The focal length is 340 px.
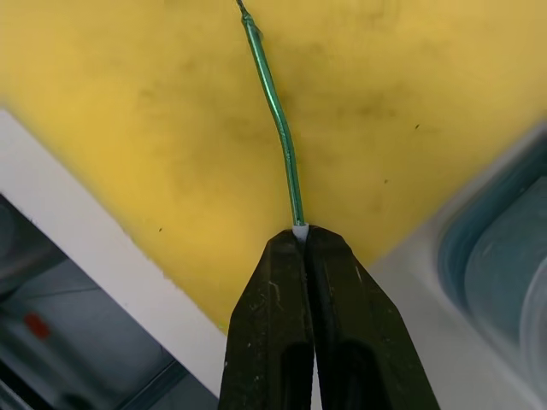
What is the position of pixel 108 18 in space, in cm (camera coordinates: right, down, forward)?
(-4.9, -5.5, 9.9)

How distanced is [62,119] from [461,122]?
121mm

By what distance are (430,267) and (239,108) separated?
0.08 m

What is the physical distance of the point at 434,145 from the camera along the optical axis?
0.325ft

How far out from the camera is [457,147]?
0.326ft

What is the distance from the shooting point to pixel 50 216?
11.2 centimetres

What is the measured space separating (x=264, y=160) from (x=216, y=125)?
0.02 meters

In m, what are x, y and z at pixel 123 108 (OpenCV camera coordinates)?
(-0.045, -0.029, 0.101)

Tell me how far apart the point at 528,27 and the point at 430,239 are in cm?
6.8

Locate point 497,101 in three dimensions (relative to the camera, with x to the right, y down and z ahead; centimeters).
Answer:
(6.7, -3.0, 9.8)

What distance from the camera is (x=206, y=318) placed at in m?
0.11

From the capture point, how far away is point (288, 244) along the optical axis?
0.282ft

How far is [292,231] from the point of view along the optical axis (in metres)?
0.10

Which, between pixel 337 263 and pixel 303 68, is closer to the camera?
pixel 337 263

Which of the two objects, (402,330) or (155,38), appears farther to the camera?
(155,38)

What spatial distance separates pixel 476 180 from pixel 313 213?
5.2cm

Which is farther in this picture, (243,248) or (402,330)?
(243,248)

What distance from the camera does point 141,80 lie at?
10.0 centimetres

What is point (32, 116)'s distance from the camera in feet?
0.34

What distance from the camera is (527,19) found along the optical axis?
0.313 feet

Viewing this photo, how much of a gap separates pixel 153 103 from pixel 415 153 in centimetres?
8.0
